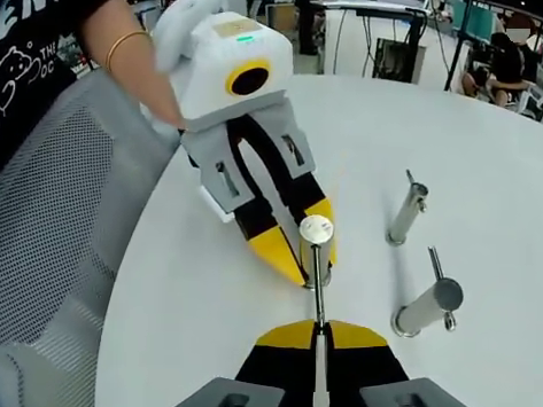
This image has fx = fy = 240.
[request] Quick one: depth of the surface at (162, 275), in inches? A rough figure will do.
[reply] Approximately 8 inches.
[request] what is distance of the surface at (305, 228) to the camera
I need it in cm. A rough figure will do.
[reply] Approximately 13 centimetres.
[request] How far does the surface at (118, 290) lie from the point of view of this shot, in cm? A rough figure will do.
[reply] Approximately 19 centimetres.
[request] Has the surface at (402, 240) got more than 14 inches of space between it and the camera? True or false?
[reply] False.
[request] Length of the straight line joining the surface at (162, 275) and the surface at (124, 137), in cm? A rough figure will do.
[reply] Approximately 18 centimetres.
